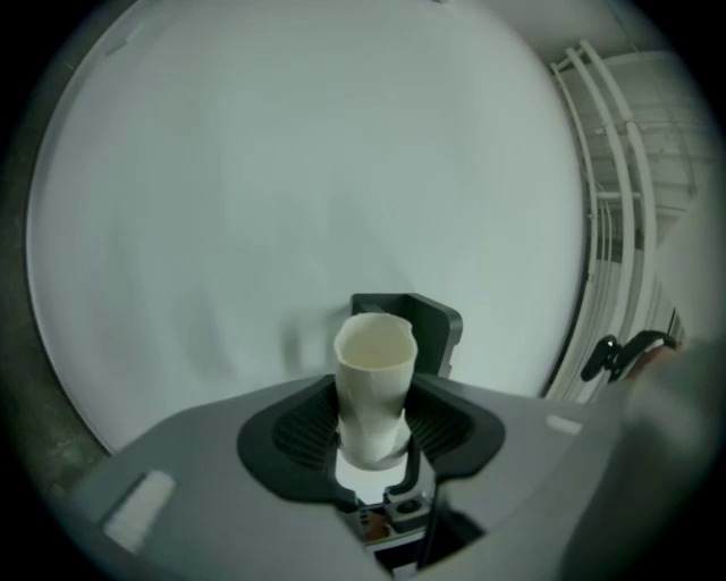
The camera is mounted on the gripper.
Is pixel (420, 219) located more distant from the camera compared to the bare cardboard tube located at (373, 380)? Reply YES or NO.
YES

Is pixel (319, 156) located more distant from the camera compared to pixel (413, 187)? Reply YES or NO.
NO

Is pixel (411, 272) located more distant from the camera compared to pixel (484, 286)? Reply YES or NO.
NO

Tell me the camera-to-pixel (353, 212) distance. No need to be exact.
173mm

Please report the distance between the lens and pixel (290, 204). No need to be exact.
155mm

